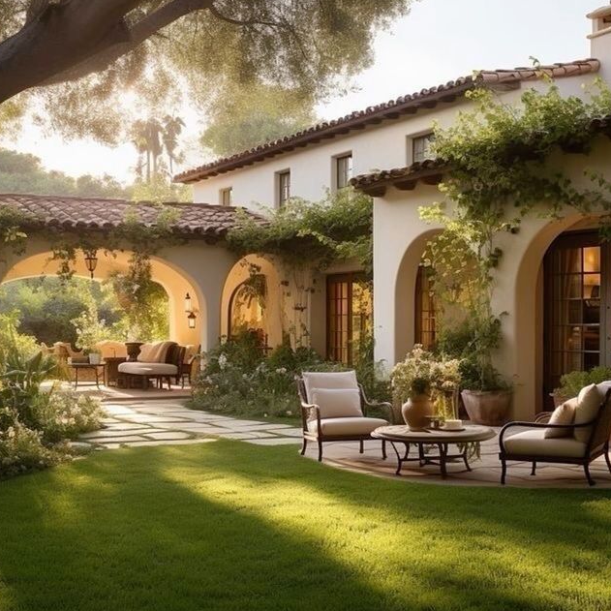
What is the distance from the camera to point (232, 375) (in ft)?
50.0

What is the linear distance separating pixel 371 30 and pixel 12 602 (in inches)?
284

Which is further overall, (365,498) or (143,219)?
(143,219)

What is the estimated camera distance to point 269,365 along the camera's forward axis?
1618 centimetres

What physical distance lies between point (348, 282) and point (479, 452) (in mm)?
8813

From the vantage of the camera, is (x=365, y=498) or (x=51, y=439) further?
(x=51, y=439)

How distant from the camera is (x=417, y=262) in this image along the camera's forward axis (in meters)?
13.3

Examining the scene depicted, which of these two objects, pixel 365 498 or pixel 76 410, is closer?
pixel 365 498

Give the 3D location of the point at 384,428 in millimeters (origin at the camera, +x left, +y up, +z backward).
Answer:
(-740, -1147, -8417)

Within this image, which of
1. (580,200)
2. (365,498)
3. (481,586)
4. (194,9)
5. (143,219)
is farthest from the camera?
(143,219)

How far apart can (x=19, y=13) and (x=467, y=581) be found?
22.5ft

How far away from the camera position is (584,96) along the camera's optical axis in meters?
13.8

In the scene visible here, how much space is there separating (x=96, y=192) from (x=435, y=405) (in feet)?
135

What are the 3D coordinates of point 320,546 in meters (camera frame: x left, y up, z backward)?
(-0.09, -1.46, -5.47)

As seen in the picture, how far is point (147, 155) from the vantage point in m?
47.7

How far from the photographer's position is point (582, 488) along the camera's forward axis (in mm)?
7326

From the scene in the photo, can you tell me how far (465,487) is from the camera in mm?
7434

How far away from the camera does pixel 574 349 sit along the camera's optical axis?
12.0m

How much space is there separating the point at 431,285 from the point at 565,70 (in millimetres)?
3857

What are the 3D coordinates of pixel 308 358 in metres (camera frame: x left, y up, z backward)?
(-0.05, -0.98, -16.53)

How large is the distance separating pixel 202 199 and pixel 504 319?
45.0 feet

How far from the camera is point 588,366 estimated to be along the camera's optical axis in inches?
468

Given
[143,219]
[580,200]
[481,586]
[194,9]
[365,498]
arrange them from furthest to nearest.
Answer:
[143,219]
[580,200]
[194,9]
[365,498]
[481,586]
